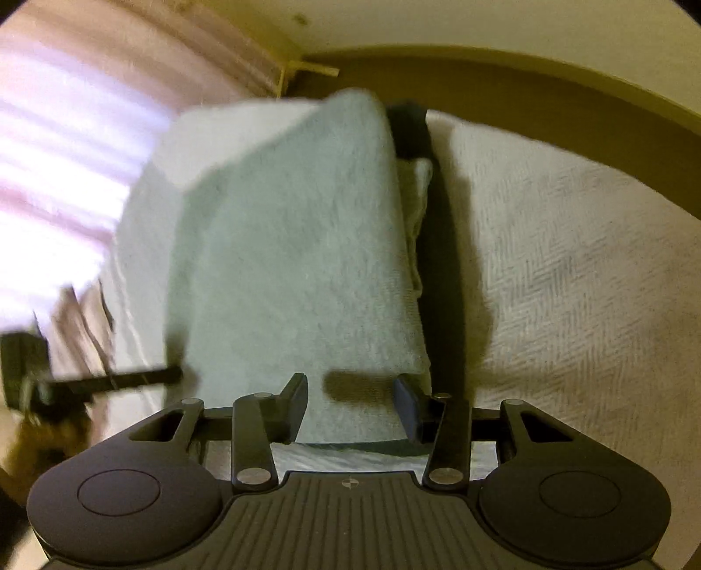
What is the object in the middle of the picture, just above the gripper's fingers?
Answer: It is a folded piece of grey-green cloth.
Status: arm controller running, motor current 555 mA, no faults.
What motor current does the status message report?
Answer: The reported motor current is 555 mA.
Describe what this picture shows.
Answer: A black gripper reaches toward a folded fabric item lying on a pale textured surface, with another dark gripper-like device blurred at the left.
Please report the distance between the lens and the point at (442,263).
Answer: About 225 mm
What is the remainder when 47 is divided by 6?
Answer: The remainder is 5.
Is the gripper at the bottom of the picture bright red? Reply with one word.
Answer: Black
